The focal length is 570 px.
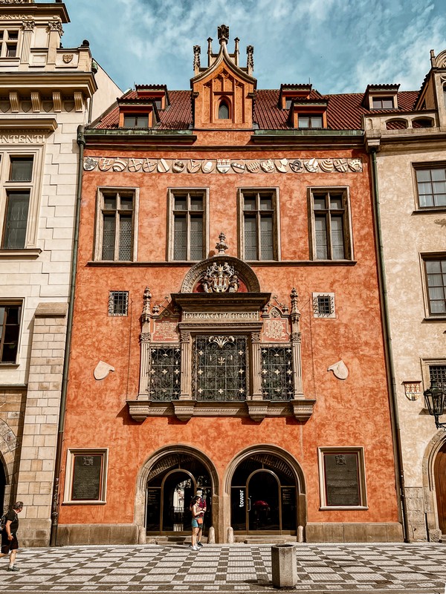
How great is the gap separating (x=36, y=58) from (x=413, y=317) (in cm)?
1554

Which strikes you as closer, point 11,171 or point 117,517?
point 117,517

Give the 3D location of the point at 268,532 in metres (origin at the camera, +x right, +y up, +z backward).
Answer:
(1.30, -6.70, -16.38)

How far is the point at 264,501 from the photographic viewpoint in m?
16.6

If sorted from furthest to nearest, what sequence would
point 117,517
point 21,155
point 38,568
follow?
point 21,155, point 117,517, point 38,568

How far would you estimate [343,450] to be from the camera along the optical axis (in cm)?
1684

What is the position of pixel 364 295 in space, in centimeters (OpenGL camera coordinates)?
(447, 4, -1812)

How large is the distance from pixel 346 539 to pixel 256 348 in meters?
5.93

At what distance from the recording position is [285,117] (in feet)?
74.8

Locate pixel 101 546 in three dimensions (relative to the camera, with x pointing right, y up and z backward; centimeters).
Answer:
(-336, -690, -1590)

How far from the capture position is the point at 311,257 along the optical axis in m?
18.5

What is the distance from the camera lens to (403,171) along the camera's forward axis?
19.1 meters

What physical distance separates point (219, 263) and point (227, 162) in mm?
3559

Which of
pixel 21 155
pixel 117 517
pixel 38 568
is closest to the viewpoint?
pixel 38 568

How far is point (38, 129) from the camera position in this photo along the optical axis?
1934 cm

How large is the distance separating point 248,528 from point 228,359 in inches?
191

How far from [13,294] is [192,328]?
18.7 ft

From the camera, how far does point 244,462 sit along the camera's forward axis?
16.8 m

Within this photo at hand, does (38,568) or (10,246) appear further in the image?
(10,246)

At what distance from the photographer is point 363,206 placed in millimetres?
18953

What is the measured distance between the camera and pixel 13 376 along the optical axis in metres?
17.3

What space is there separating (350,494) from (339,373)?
3.49 metres
